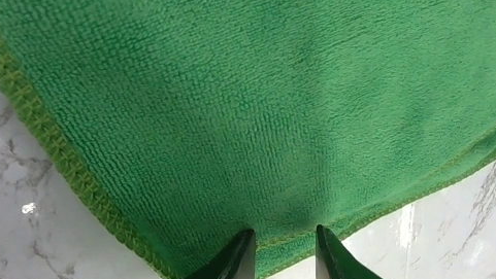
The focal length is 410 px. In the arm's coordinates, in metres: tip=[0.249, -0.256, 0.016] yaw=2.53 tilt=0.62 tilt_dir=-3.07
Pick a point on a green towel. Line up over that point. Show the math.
Green towel: pixel (215, 89)
Where the gripper would land: (277, 234)
Offset right in the picture ≈ -0.020 m
Offset up in the picture ≈ 0.058 m
Picture right, in the arm's axes = (cos(yaw), sin(yaw)) = (cos(2.53), sin(2.53)) = (-0.819, 0.574)
Picture up, in the arm's axes = (-sin(yaw), cos(yaw)) = (-0.574, -0.819)
Move = offset right * picture right + offset up * picture up = -0.020 * (-0.819, 0.574) + 0.058 * (-0.574, -0.819) = (-0.017, -0.059) m
Target = tip + move = (0.249, -0.256) + (-0.017, -0.059) = (0.232, -0.315) m
Length of the move = sqrt((-0.017)^2 + (-0.059)^2) = 0.061 m
Lined up before the move (within 0.02 m)? 0.061 >= 0.02, so no
